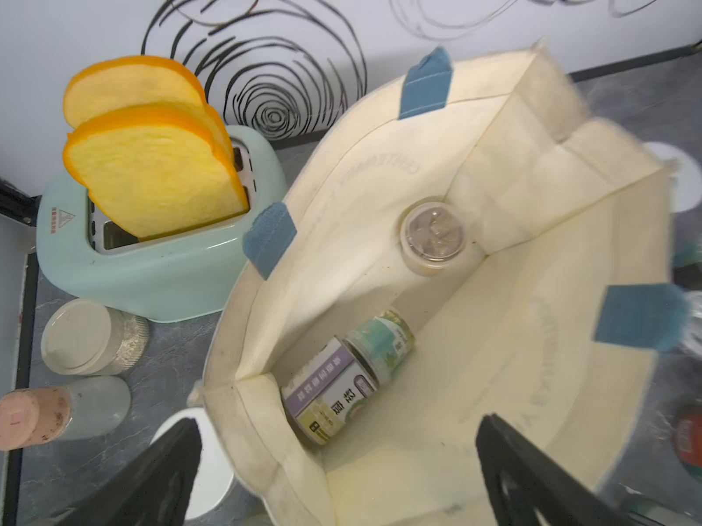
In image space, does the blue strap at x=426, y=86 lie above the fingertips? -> yes
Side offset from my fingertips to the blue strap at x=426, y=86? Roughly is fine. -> right: 6cm
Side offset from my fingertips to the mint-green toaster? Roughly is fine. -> left: 15cm
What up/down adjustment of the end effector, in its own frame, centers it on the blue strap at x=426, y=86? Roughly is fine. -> up: 10cm
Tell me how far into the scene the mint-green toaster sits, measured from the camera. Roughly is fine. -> 27cm
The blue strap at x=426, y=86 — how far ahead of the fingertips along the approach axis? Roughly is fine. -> 18cm
